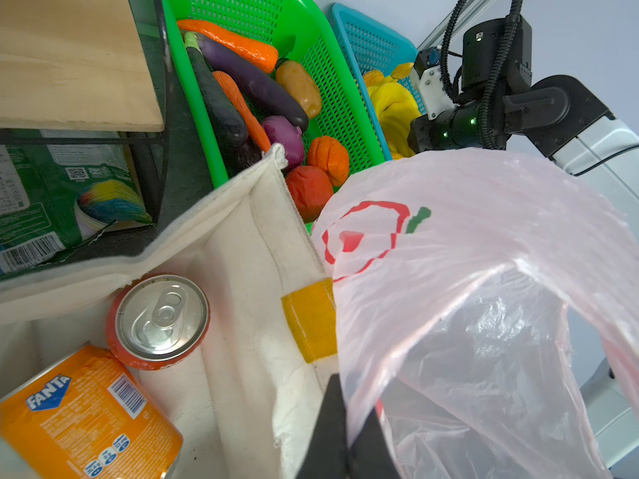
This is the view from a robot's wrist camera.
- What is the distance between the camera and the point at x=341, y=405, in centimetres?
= 7.7
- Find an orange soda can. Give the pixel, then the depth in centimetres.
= x=86, y=414, 19.7 cm
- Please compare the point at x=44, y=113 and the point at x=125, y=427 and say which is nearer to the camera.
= point at x=44, y=113
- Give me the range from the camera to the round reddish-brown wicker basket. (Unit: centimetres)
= Not visible
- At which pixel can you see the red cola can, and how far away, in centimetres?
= x=158, y=321, 19.6 cm
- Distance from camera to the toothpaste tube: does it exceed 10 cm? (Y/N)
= Toothpaste tube not found
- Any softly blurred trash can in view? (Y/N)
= N
